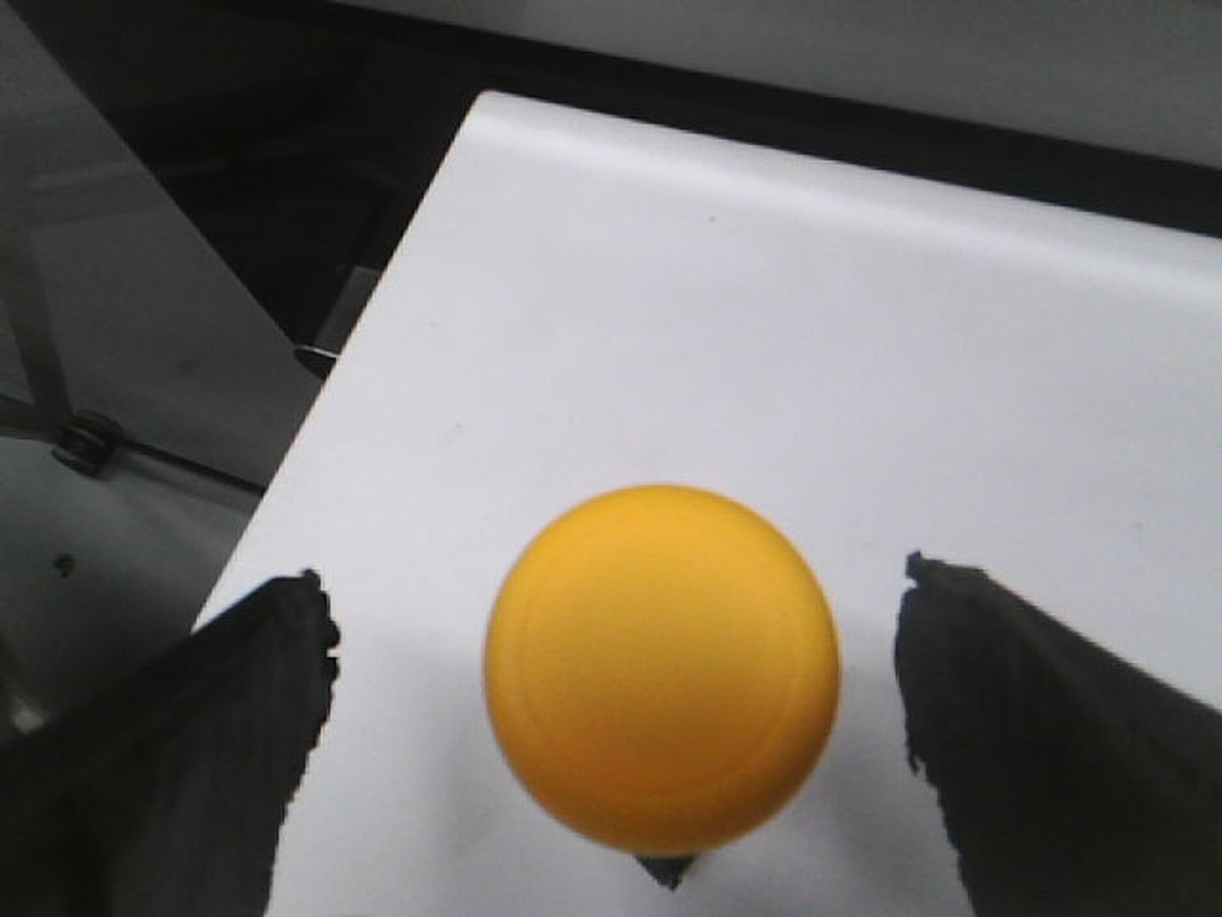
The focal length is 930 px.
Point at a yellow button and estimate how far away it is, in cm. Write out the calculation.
Pixel: (663, 663)
Edge pixels: (590, 837), (733, 503)
Size in the image = sqrt((733 - 590)^2 + (837 - 503)^2) = 363 px
Physical size ≈ 3.7 cm
Distance from the camera = focal length * physical size / size in the image = 930 * 3.7 / 363 = 9.5 cm
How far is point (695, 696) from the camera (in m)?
0.096
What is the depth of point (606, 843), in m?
0.095
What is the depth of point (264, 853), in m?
0.094
